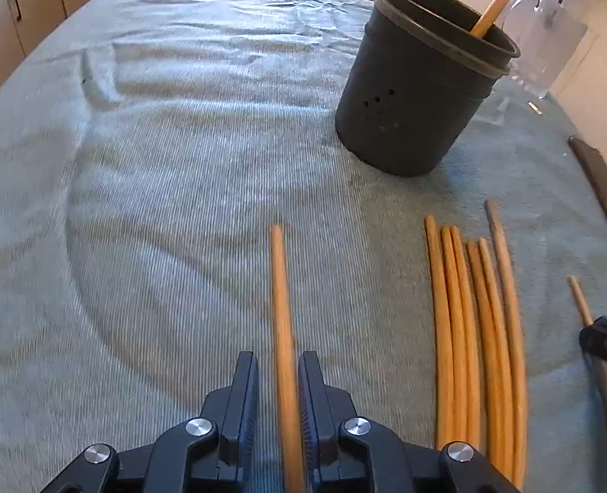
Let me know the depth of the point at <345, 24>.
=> 12.3 inches
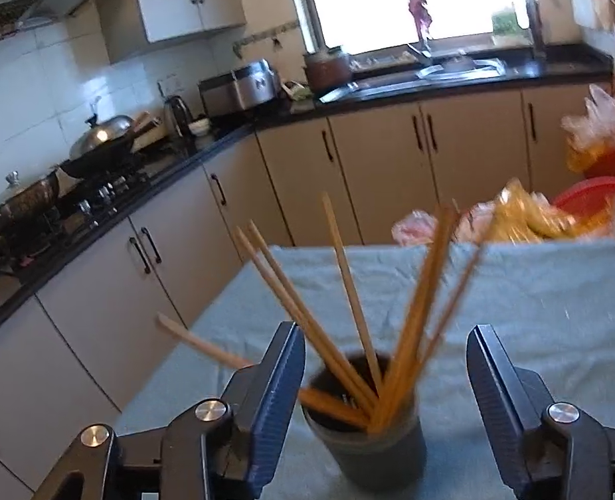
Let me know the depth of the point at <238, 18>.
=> 75.7 inches
